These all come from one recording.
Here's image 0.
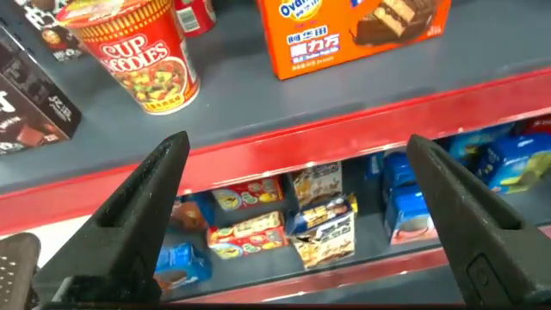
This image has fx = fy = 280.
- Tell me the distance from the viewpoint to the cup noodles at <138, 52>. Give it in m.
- 0.233 m.
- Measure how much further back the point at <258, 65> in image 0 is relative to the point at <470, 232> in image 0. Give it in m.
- 0.235 m.
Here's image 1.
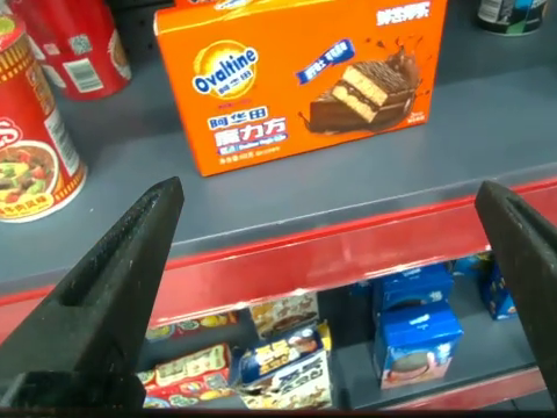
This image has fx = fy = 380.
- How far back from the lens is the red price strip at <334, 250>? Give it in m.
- 0.235 m.
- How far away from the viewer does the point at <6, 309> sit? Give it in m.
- 0.227 m.
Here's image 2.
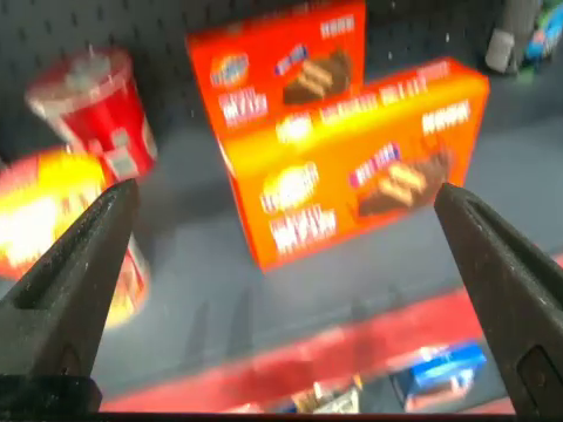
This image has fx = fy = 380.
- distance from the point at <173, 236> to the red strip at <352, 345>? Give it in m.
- 0.172 m.
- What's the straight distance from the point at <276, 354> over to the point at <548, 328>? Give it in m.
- 0.198 m.
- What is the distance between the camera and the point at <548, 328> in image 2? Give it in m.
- 0.079 m.
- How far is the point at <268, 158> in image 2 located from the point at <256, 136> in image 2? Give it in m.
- 0.020 m.
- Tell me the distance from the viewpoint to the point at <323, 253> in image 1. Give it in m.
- 0.235 m.
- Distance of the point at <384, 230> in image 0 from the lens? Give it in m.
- 0.580 m.
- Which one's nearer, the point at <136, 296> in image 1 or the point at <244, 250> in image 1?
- The point at <136, 296> in image 1.
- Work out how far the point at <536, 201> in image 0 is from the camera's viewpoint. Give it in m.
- 0.595 m.
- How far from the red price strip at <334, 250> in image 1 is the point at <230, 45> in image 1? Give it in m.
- 0.133 m.
